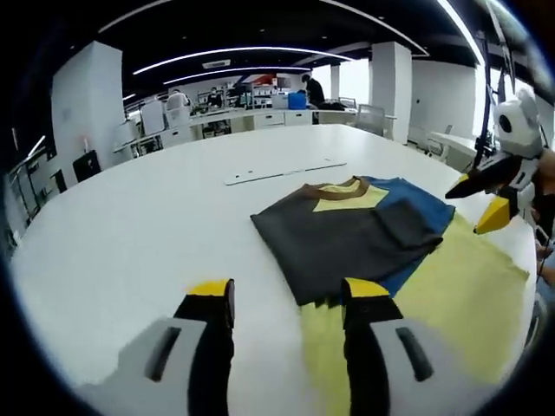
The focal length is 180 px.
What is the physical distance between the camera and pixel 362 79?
427.6 centimetres

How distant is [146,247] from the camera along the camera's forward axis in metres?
0.207

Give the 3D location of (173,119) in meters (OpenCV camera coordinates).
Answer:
(-1.308, -0.985, 1.672)

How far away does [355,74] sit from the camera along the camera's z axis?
4427 millimetres

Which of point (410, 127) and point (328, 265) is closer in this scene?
point (328, 265)

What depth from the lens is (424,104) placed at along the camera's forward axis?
10.464ft

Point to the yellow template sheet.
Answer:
[468,290]

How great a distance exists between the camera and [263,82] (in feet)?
18.147

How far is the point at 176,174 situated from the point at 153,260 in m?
0.322

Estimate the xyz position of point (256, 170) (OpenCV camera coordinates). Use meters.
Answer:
(-0.068, -0.078, 0.419)

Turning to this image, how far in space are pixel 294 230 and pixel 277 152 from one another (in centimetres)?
34.9

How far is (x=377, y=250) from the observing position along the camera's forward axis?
19.3 cm

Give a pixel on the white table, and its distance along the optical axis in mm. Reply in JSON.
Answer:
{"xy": [131, 225], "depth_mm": 249}

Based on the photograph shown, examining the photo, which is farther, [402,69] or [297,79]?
[297,79]

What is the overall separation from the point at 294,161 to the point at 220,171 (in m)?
0.189

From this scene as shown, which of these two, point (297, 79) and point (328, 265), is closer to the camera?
point (328, 265)

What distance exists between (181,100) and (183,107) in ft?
7.319

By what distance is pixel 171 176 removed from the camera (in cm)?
43.3

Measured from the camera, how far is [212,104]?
472.7 centimetres
